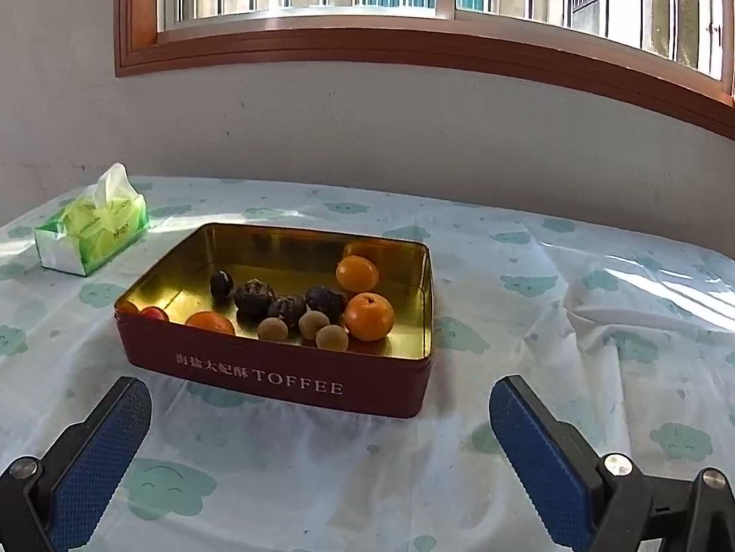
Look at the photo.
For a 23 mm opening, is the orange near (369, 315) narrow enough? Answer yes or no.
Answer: No.
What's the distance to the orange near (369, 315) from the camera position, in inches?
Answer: ~12.5 in.
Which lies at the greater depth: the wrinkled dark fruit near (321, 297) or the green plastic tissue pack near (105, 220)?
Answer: The green plastic tissue pack.
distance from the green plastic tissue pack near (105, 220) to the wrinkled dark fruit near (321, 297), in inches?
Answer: ~11.4 in.
